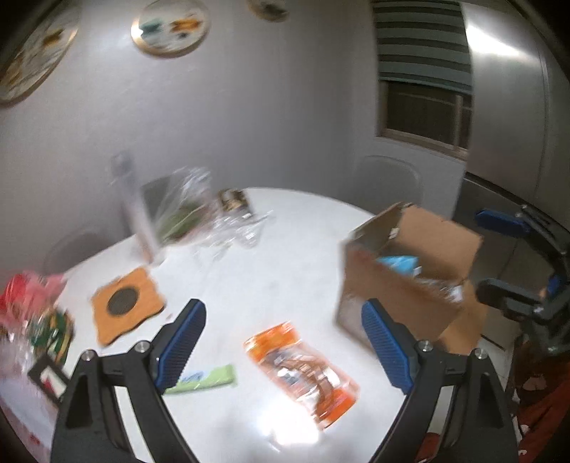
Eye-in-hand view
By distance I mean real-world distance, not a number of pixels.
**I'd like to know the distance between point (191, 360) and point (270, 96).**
Approximately 1406 mm.

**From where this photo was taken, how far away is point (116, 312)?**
Approximately 353 mm.

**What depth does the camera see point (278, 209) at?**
Approximately 703 mm.

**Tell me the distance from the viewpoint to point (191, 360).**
Approximately 295 mm.

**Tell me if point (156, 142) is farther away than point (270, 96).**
No.

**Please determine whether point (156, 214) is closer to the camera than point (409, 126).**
Yes.

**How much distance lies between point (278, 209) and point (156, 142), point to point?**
Approximately 746 mm.

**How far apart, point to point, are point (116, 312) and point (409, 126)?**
Approximately 2186 mm.

